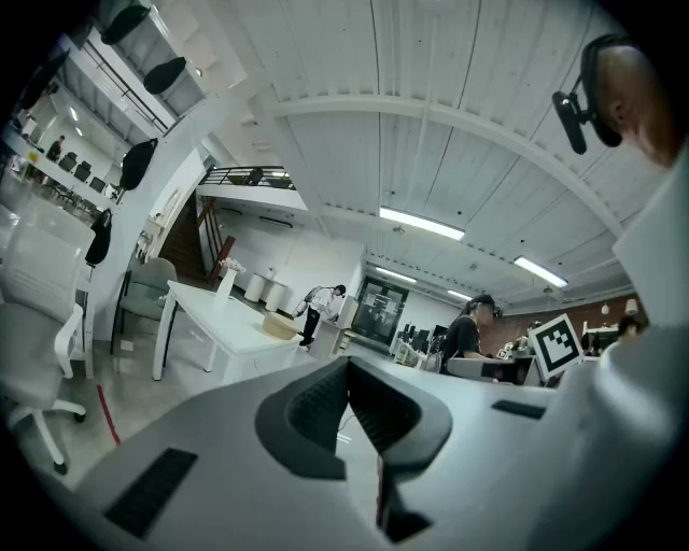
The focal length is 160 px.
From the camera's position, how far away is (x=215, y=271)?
10.427 feet

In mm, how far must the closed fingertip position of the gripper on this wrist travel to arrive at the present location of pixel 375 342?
5605

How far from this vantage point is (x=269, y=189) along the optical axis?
3582 millimetres

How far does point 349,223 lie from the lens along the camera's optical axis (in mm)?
3545

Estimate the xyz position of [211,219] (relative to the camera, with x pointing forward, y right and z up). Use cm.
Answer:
(386.9, -391.3, 167.6)

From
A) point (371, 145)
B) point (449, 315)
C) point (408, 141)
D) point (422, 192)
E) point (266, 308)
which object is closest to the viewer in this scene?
point (408, 141)

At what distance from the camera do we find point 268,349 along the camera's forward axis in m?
0.694

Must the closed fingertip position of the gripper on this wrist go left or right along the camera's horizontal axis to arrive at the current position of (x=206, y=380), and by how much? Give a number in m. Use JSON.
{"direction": "left", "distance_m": 1.167}

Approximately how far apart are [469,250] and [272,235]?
16.250 ft

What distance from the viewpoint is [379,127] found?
1.336 m

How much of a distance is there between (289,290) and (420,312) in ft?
14.052

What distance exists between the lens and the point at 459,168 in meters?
1.369

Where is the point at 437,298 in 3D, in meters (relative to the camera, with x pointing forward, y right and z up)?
(5.169, 3.245, -0.803)

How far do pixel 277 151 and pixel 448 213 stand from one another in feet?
8.402

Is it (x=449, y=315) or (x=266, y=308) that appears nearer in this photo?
(x=266, y=308)

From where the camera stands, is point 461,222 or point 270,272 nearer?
point 461,222

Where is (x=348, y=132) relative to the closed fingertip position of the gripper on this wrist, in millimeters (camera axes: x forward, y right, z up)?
(1410, 39, 1707)

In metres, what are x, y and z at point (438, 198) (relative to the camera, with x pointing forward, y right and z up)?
(1.902, 1.280, 1.048)

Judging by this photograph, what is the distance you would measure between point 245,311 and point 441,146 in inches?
91.39

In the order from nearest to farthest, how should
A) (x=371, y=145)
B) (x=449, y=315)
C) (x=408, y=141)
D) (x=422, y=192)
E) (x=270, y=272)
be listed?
(x=408, y=141), (x=371, y=145), (x=422, y=192), (x=270, y=272), (x=449, y=315)

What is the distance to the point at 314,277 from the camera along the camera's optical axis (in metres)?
4.091

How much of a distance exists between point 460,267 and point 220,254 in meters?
5.662

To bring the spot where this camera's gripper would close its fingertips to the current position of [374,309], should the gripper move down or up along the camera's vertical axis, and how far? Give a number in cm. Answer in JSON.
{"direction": "down", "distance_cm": 110.2}

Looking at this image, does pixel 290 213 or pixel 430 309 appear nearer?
pixel 290 213

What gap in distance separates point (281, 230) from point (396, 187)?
3601 mm

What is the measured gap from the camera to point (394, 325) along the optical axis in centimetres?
521.7

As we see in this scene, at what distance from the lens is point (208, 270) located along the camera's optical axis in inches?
134.68
